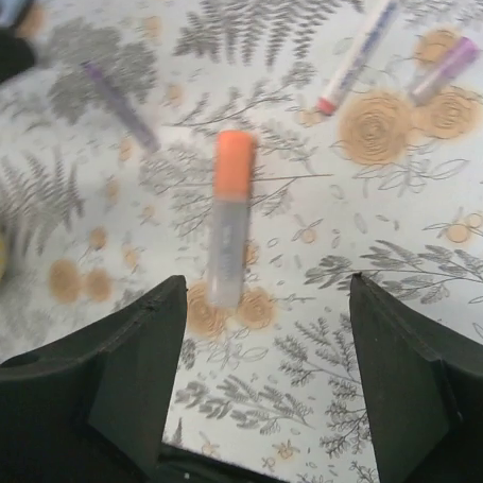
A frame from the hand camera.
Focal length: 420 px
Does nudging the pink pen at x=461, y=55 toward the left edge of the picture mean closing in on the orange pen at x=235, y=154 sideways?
yes
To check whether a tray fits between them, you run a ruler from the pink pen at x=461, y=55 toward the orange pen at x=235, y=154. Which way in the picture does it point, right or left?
left
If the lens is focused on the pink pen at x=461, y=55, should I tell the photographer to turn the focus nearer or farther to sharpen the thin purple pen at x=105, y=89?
farther
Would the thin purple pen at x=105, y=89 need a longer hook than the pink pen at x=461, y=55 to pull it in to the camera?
yes
